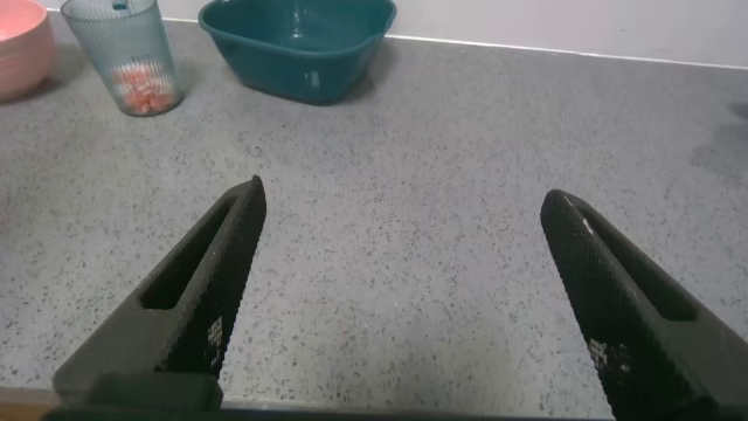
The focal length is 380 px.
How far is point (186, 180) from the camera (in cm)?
36.7
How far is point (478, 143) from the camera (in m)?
0.437
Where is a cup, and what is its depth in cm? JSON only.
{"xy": [124, 53], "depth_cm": 37.5}
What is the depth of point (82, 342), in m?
0.257
